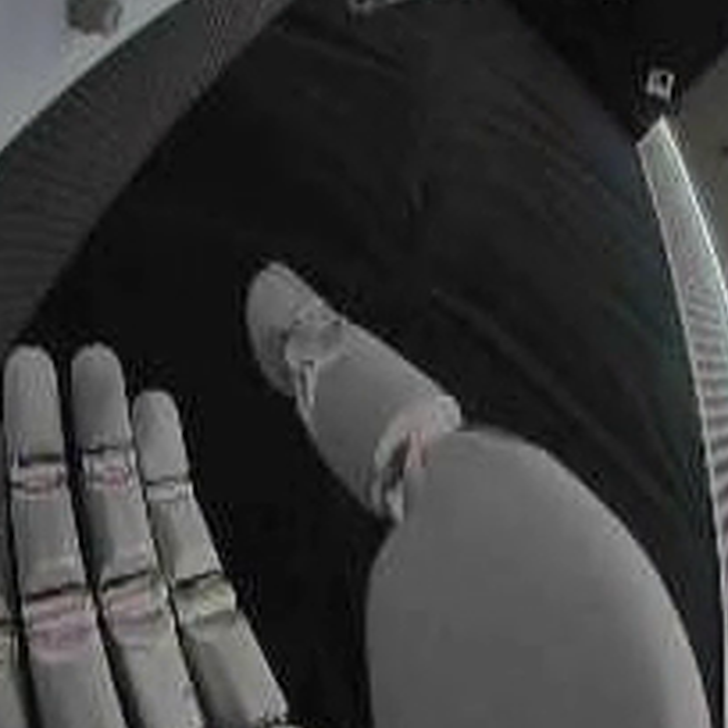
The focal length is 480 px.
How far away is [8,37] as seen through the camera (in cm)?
14.5

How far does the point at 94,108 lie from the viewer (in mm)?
265

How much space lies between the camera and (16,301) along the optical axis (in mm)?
260

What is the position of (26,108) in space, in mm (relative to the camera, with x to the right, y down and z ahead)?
(-151, -102, 180)

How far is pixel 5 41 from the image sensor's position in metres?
0.14

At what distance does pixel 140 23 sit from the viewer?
254mm

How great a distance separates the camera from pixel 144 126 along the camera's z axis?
0.36m

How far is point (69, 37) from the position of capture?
187 mm

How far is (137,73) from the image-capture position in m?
0.30

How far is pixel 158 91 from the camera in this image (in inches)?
14.04

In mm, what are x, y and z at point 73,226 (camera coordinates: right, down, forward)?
(-205, -86, 304)

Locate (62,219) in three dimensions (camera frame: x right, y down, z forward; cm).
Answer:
(-20.0, -8.6, 28.4)
